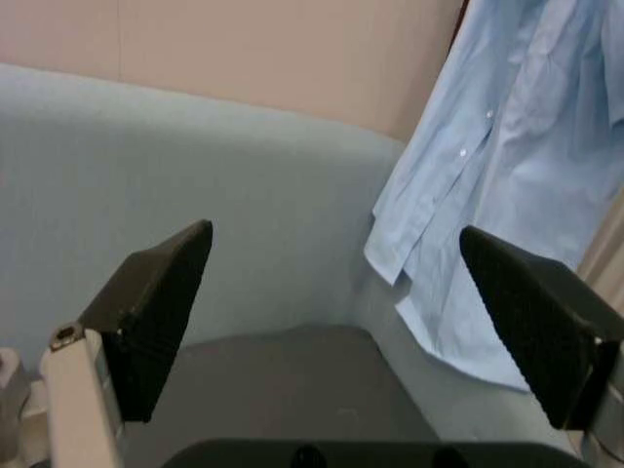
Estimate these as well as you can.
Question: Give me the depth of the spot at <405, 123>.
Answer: Roughly 81.2 centimetres.

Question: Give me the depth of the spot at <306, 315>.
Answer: Roughly 77.8 centimetres.

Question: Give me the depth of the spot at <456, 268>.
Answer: Roughly 58.9 centimetres.

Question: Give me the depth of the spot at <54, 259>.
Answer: Roughly 52.2 centimetres.

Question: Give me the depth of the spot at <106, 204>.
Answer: Roughly 52.2 centimetres.

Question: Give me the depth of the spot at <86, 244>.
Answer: Roughly 53.2 centimetres.

